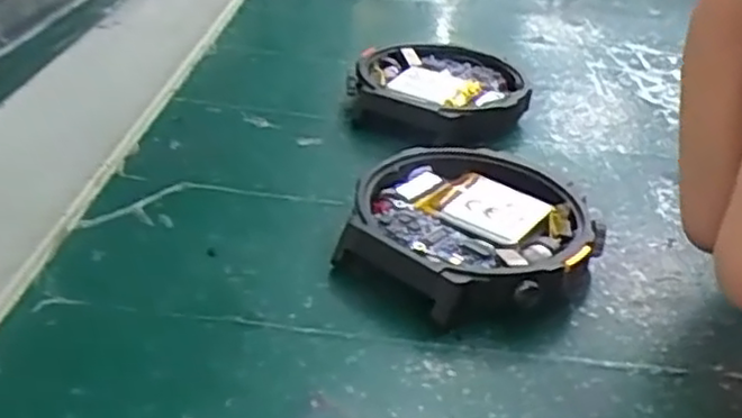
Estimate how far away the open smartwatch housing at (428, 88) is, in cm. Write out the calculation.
Opposite edges: (346, 91), (532, 91)
Real size ~ 5.3 cm
Apparent size = 532 - 346 = 186 px
Focal length ~ 780 px
Depth = focal length * real size / apparent size = 780 * 5.3 / 186 = 22.2 cm
